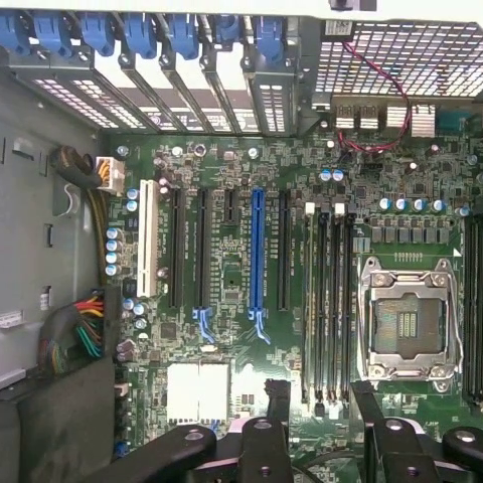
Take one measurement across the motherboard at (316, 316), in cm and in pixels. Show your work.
Real size ≈ 24.4 cm
Edges: (311, 135), (320, 452)
Apparent size = √((320 - 311)² + (452 - 135)²) = 317 px
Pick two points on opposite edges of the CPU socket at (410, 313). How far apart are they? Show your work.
Real size ≈ 8.3 cm
Edges: (409, 379), (411, 270)
Apparent size = √((411 - 409)² + (379 - 270)²) = 109 px
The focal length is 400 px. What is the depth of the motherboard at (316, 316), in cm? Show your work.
Distance = focal length × real size / apparent size = 400 × 24.4 / 317 = 30.8 cm
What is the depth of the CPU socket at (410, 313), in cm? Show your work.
Distance = focal length × real size / apparent size = 400 × 8.3 / 109 = 30.5 cm
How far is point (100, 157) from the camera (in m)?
0.28
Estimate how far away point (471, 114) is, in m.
0.29
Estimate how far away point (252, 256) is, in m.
0.30
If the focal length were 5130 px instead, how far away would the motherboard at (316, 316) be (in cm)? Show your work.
Distance = focal length × real size / apparent size = 5130 × 24.4 / 317 = 394.9 cm
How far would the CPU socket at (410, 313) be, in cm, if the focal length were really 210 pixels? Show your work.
Distance = focal length × real size / apparent size = 210 × 8.3 / 109 = 16.0 cm
